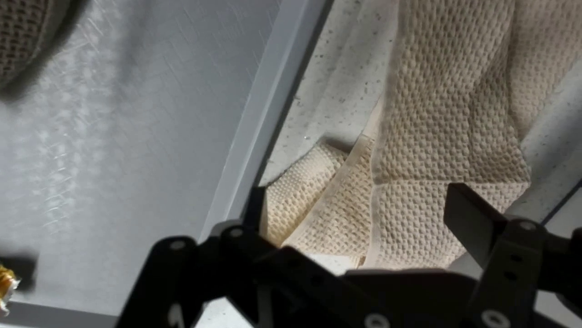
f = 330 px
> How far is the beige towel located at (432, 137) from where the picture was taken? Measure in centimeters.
20.5 cm
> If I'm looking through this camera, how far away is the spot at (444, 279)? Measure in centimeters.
9.1 cm
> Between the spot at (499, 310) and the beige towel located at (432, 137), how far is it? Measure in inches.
5.8 in
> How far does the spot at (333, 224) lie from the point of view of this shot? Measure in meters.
0.227 m
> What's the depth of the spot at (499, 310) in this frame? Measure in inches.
2.8 in
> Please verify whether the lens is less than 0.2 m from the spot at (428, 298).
Yes
